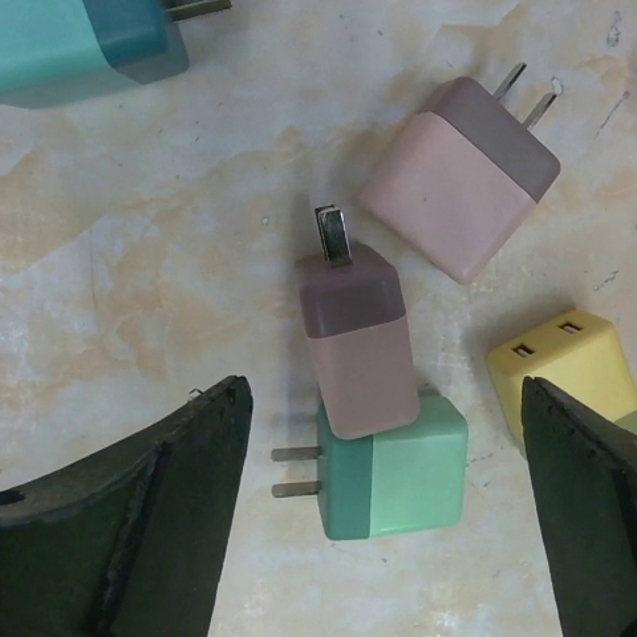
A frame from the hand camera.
To bring the yellow plug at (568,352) and the gripper together by moving only the gripper, which way should it go in the camera view: right or left?
right

If the yellow plug were pushed sideways toward the image's middle, would it go left or right?
left

